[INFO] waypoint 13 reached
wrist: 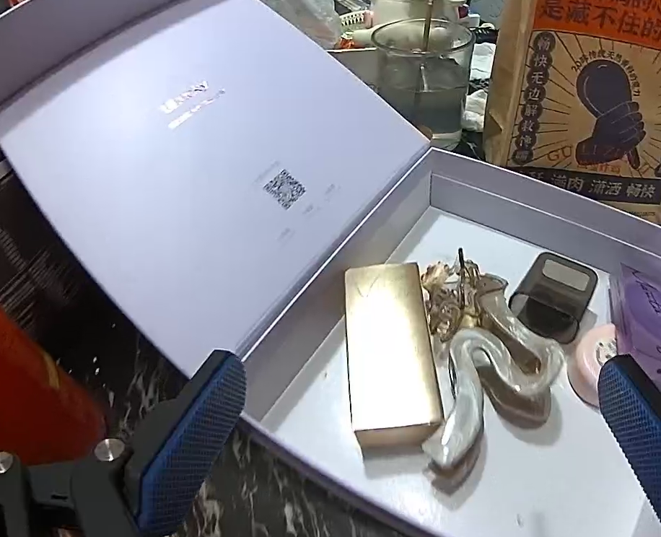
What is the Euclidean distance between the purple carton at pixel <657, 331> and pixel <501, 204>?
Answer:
14.1 centimetres.
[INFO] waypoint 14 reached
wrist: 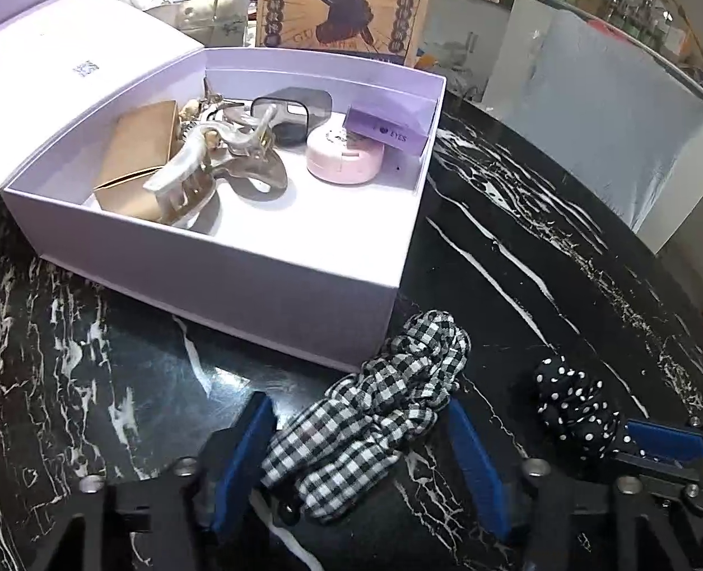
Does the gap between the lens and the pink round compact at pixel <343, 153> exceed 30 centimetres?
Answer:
No.
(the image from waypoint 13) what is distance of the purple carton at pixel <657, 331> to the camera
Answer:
19.4 centimetres.
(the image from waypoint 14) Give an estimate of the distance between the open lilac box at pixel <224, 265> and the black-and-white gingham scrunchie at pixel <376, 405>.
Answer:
6.7 centimetres.
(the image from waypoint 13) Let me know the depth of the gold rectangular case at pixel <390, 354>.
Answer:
22.0 centimetres.
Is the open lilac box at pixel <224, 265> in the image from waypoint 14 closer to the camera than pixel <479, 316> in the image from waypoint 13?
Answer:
Yes.
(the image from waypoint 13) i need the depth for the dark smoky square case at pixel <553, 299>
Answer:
22.7 centimetres.
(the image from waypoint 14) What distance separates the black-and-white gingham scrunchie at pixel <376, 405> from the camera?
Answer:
10.6 centimetres.
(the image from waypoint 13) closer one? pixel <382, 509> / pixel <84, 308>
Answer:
Pixel <382, 509>.
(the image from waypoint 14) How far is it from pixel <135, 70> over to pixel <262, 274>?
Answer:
23.1 centimetres.
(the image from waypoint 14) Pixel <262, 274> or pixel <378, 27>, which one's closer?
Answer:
Pixel <262, 274>.
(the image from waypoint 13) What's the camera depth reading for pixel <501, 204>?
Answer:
29.1 centimetres.
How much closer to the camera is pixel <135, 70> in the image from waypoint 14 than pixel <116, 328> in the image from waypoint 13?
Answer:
12.0 centimetres.
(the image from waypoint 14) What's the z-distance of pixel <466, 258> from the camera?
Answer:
18.5 centimetres.
